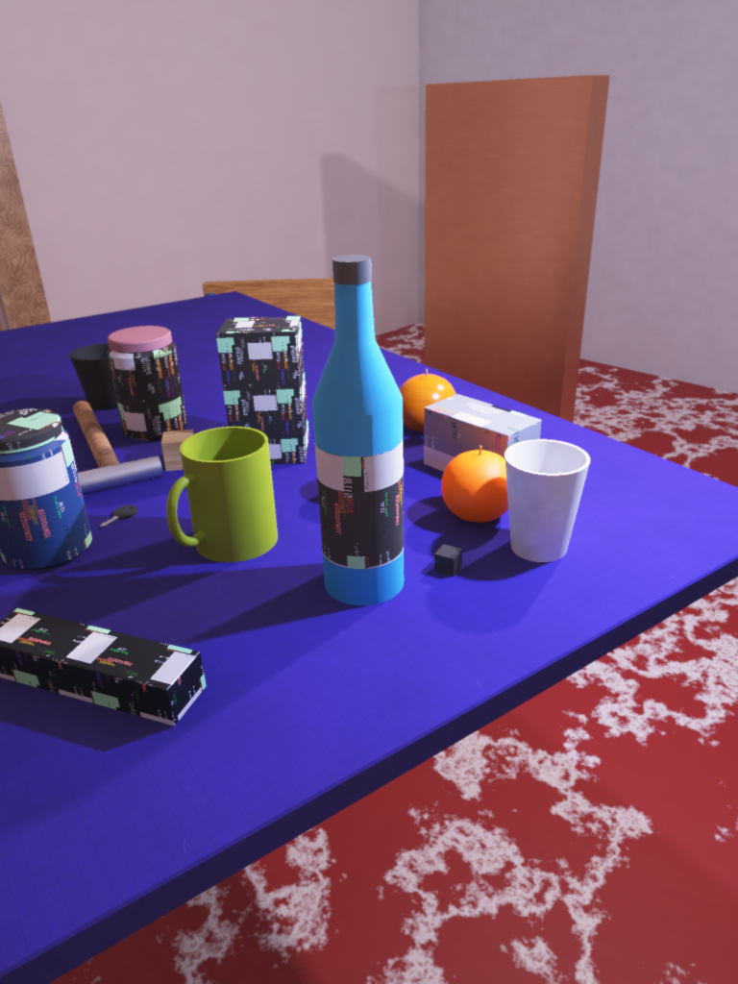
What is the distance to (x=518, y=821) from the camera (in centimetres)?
151.5

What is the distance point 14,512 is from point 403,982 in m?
1.040

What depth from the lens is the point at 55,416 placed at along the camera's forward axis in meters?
0.730

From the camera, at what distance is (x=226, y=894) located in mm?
1393

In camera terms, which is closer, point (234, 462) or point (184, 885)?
point (184, 885)

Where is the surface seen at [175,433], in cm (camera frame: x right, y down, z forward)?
(-24.8, -7.4, 95.2)

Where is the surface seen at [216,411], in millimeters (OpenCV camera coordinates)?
(-229, -121, 1120)

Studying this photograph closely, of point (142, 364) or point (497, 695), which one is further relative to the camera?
point (142, 364)

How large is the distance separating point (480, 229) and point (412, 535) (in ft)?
6.033

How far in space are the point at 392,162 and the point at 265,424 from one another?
150.97 inches

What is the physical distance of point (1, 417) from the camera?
28.80 inches

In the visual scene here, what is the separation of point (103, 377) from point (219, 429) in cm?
42.7

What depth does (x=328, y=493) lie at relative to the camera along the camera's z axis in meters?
0.640

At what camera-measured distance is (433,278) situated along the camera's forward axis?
2631 mm

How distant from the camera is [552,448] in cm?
74.4

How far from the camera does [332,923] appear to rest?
4.387 feet

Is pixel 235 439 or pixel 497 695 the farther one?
pixel 235 439

